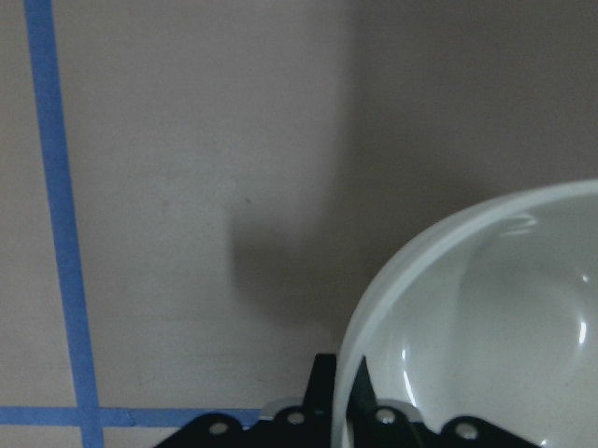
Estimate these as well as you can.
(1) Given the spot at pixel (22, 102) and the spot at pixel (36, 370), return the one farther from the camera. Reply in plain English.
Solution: The spot at pixel (36, 370) is the farther one.
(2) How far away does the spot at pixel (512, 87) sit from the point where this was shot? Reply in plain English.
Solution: Roughly 17 cm.
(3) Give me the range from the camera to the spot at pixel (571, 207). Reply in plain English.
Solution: 16 cm, roughly.
